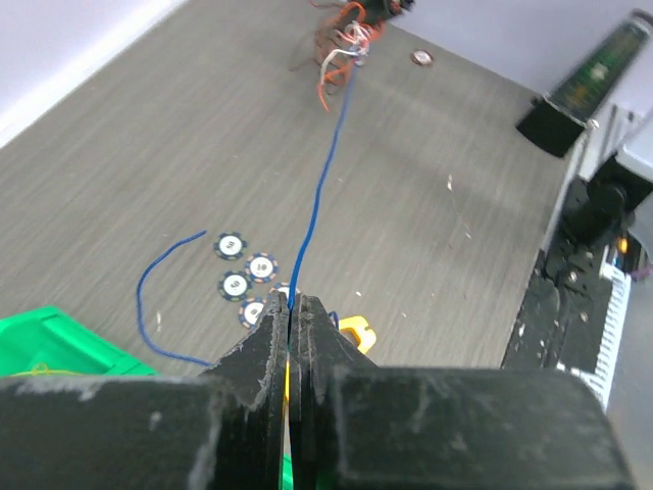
Ranking point (206, 342) and point (300, 130) by depth, the farther comes out as point (300, 130).
Ranking point (11, 39) and point (134, 82) by depth, the farther comes out as point (134, 82).
Ranking point (505, 150) and point (107, 452) by depth, the farther comes out as point (505, 150).
Point (502, 313) lies at roughly 57.7 cm from the camera.
distance from point (300, 130) to point (505, 150) is roughly 33.0 cm
